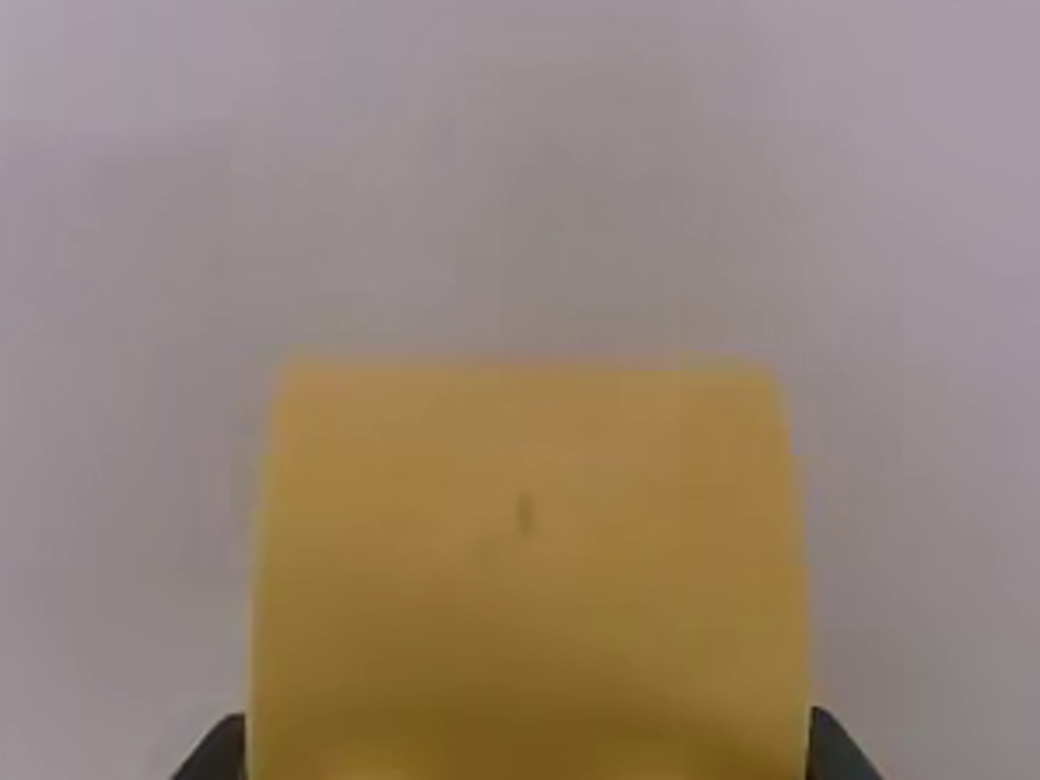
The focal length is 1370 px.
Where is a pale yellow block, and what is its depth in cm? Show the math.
Location: (530, 743)
Endpoints: (250, 745), (803, 745)
Span in the image = 803 - 250 = 553 px
Physical span ≈ 3.1 cm
Depth = focal length · physical span / span in the image = 1370 · 3.1 / 553 = 7.7 cm
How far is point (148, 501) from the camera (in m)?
0.144
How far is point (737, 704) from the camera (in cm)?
7.7
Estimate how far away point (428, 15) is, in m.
0.136
